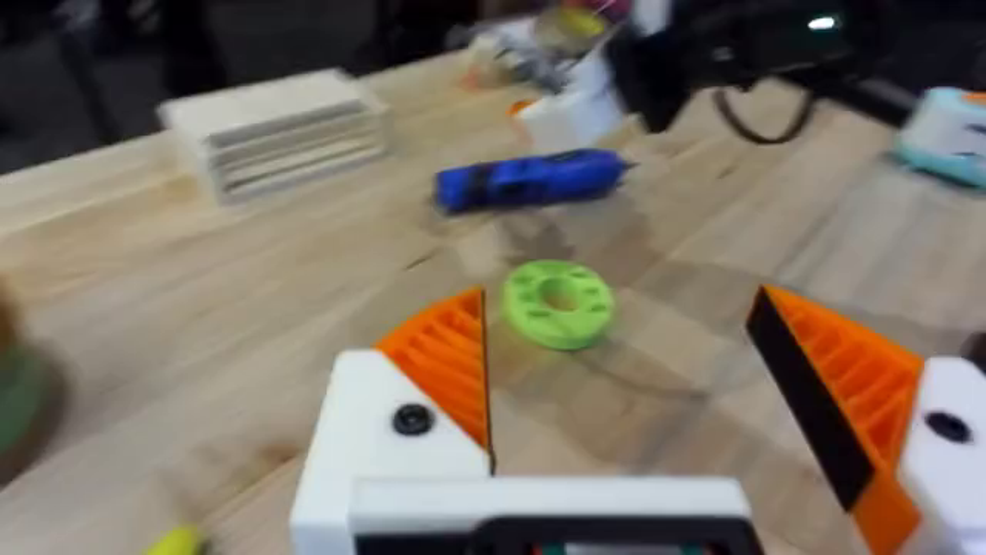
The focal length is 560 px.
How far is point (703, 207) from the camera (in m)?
0.61
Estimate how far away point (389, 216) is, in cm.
53.1
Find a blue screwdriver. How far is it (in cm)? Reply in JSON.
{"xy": [576, 174], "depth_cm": 55.4}
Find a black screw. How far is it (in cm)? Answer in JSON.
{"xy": [412, 421], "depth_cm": 11.5}
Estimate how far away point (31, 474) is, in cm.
32.7
